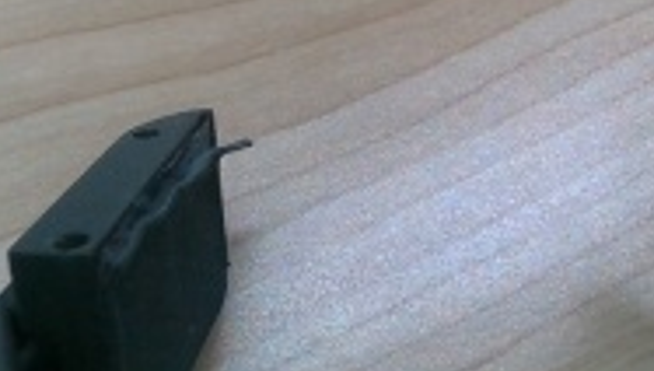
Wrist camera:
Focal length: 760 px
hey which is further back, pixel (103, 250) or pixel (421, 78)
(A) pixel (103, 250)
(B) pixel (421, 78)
(B)
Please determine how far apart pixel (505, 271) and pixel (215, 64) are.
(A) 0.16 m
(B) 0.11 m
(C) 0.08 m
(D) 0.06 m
(D)
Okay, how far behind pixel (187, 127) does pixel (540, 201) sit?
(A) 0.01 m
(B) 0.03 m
(B)
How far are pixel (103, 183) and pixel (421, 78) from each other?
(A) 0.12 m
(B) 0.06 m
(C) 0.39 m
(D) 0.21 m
(B)
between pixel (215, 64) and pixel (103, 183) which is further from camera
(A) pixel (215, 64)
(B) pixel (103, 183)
(A)
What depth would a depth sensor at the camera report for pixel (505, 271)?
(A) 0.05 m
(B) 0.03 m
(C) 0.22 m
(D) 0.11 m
(D)
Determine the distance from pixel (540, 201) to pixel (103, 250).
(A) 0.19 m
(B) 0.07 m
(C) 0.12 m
(B)
